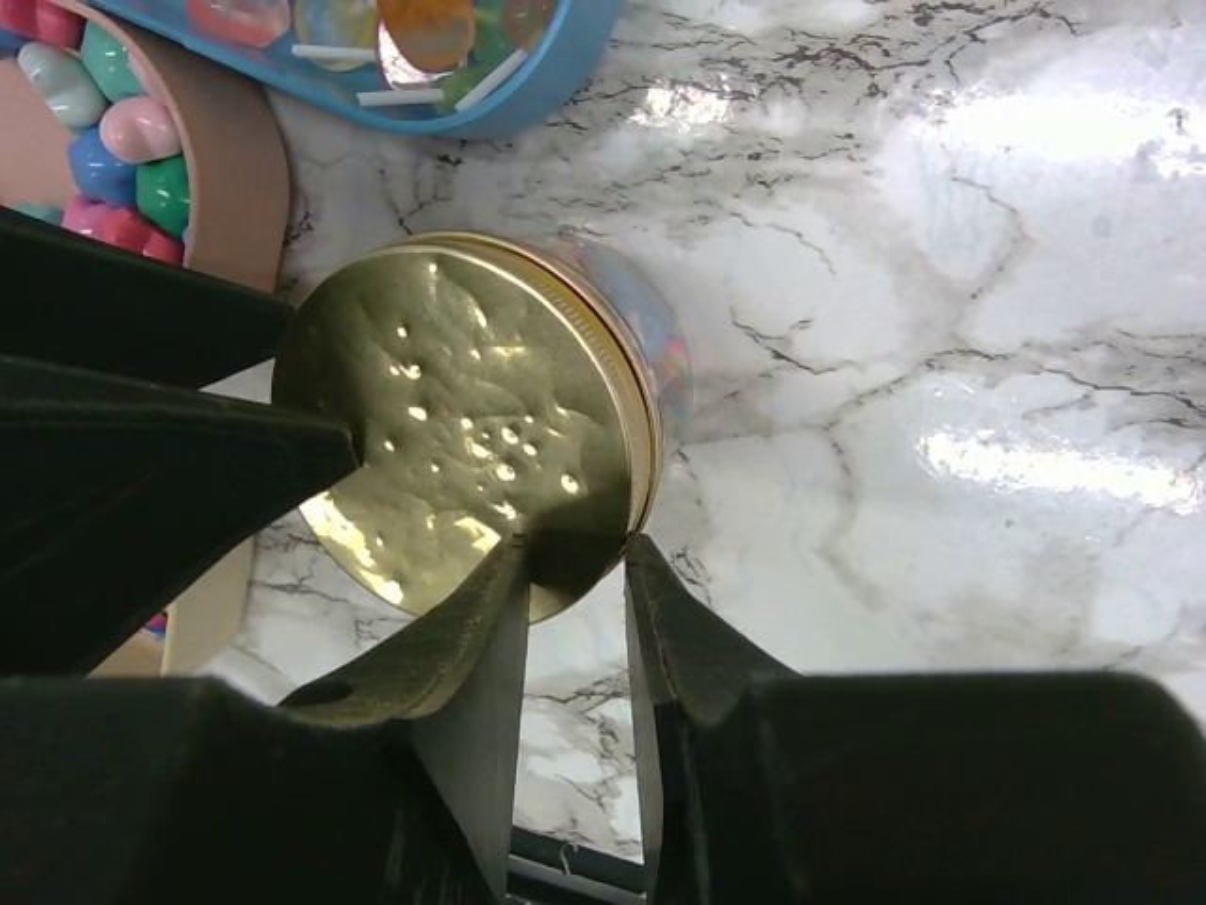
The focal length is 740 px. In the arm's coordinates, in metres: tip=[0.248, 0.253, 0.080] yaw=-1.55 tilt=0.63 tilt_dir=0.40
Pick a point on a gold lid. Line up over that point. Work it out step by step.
Gold lid: pixel (483, 391)
Going straight down, the gripper lands at: (577, 554)
Offset right in the image ~ -0.017 m
Offset up in the image ~ 0.033 m
Image right, in the arm's axes = (cos(yaw), sin(yaw)) = (cos(-1.55), sin(-1.55)) = (0.021, -1.000)
Image up, in the arm's axes = (-sin(yaw), cos(yaw)) = (1.000, 0.021)
Move = offset right * image right + offset up * image up = -0.017 * (0.021, -1.000) + 0.033 * (1.000, 0.021) = (0.033, 0.018) m
Goal = tip + move = (0.248, 0.253) + (0.033, 0.018) = (0.281, 0.271) m
Distance to move = sqrt(0.033**2 + 0.018**2) = 0.038 m
Lined up already (within 0.02 m)? 0.038 >= 0.02, so no
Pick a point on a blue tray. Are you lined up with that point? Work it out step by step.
Blue tray: pixel (558, 66)
Going straight down, the gripper lands at: (577, 554)
Offset right in the image ~ -0.011 m
Offset up in the image ~ 0.095 m
Image right, in the arm's axes = (cos(yaw), sin(yaw)) = (cos(-1.55), sin(-1.55)) = (0.021, -1.000)
Image up, in the arm's axes = (-sin(yaw), cos(yaw)) = (1.000, 0.021)
Move = offset right * image right + offset up * image up = -0.011 * (0.021, -1.000) + 0.095 * (1.000, 0.021) = (0.095, 0.013) m
Goal = tip + move = (0.248, 0.253) + (0.095, 0.013) = (0.343, 0.266) m
Distance to move = sqrt(0.095**2 + 0.013**2) = 0.096 m
Lined up (within 0.02 m)? 0.096 >= 0.02, so no
